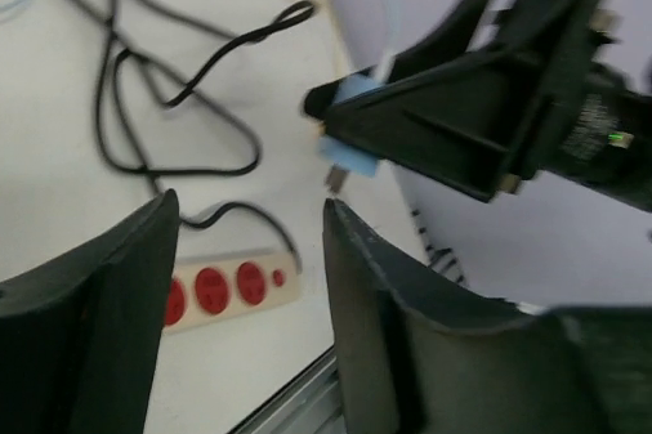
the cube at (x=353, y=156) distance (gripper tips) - 9 cm
